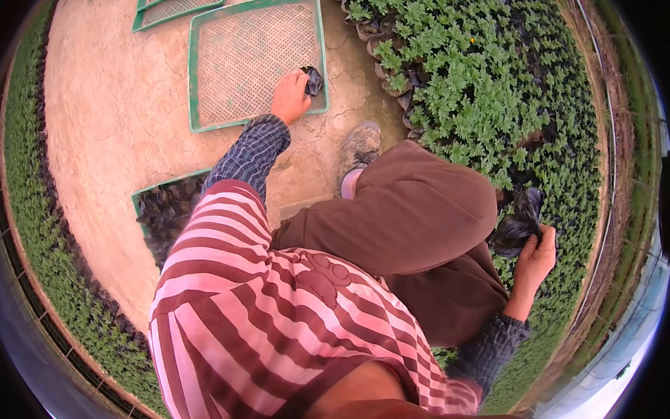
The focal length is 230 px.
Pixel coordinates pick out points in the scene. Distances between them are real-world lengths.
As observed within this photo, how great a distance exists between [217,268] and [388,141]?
619mm

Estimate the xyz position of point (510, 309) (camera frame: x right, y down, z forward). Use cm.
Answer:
(31.1, 17.6, 28.5)

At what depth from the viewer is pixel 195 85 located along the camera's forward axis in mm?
519

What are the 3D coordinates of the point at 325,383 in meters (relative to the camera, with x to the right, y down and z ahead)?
(-0.005, 0.128, 0.132)

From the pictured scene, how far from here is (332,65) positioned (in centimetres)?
58.3

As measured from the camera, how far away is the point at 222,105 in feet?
1.884

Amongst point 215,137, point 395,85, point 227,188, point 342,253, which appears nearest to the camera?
point 227,188

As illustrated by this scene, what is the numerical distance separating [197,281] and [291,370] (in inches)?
3.75

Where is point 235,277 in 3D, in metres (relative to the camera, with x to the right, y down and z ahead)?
(-0.076, 0.052, 0.158)

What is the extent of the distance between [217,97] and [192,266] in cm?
61.6

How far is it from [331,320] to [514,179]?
904 millimetres

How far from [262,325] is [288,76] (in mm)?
532

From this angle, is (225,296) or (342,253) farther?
(342,253)

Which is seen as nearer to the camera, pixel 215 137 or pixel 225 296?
pixel 225 296

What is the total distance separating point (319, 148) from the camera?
66.3 centimetres

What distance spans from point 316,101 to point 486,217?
1.762ft

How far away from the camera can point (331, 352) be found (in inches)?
6.55

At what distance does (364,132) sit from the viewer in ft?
2.020

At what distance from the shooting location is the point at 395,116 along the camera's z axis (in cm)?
64.2

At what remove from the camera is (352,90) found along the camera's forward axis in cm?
61.2

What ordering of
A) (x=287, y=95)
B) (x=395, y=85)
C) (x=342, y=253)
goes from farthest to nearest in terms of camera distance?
(x=395, y=85)
(x=287, y=95)
(x=342, y=253)

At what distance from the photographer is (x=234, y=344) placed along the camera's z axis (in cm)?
12.4

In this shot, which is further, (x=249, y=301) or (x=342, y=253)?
(x=342, y=253)
